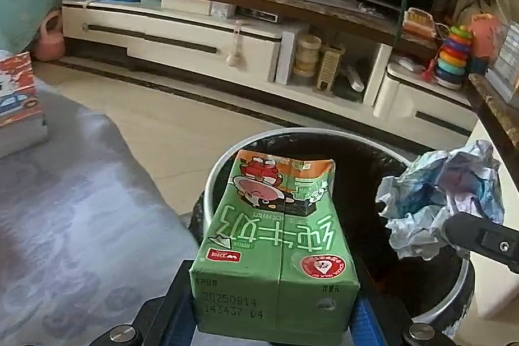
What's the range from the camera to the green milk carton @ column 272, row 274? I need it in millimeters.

It's roughly 95mm from the lens.

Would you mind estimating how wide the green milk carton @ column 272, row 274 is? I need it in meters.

My estimate is 0.045m.

